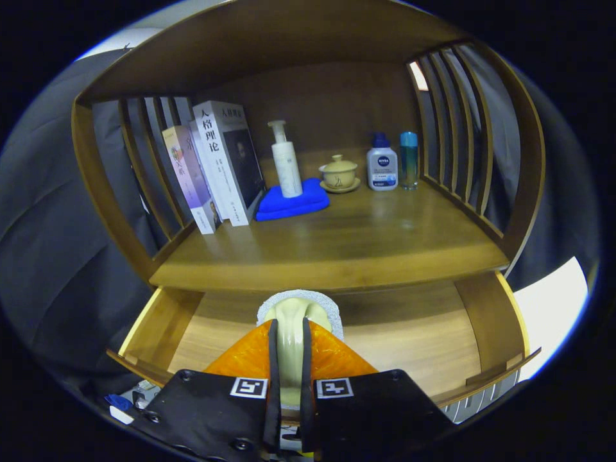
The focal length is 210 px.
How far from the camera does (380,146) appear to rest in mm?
357

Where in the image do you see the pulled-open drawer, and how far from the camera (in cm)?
(424, 334), 23.9 cm

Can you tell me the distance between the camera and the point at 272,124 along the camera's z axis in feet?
1.10

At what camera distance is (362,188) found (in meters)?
0.44

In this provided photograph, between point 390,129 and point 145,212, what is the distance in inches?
35.13

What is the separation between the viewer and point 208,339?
0.28 m

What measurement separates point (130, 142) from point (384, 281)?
42.9 centimetres

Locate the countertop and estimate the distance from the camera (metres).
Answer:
[341,237], 0.289 metres

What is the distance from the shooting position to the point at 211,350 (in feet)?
0.84

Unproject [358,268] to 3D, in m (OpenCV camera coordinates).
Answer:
(0.057, 0.048, 0.229)

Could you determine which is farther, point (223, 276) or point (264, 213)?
point (264, 213)

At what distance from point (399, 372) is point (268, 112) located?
1.715ft

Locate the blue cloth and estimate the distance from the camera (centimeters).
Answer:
(292, 203), 36.6 centimeters

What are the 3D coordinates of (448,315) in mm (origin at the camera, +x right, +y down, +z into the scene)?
(229, 150, 254)

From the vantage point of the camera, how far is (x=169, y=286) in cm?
24.6

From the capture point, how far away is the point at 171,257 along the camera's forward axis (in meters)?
0.30

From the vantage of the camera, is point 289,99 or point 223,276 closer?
point 223,276

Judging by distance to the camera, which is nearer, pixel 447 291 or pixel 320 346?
pixel 320 346

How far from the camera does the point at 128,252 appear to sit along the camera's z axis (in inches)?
8.69

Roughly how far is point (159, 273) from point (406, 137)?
1.700 feet
